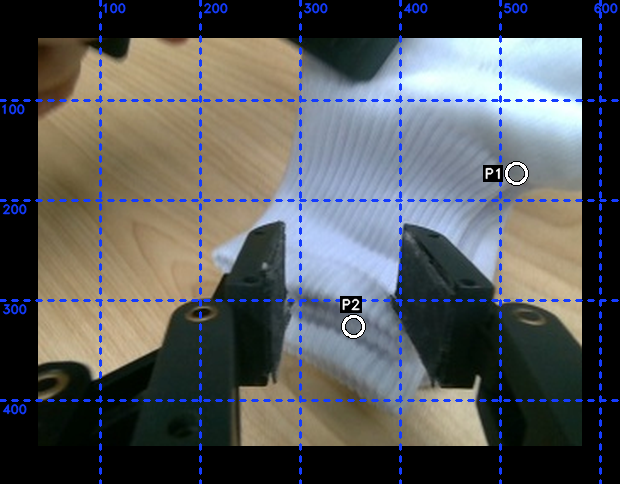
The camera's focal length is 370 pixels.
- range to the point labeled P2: 10.1 centimeters
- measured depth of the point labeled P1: 11.0 centimeters
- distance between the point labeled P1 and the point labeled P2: 6.7 centimeters
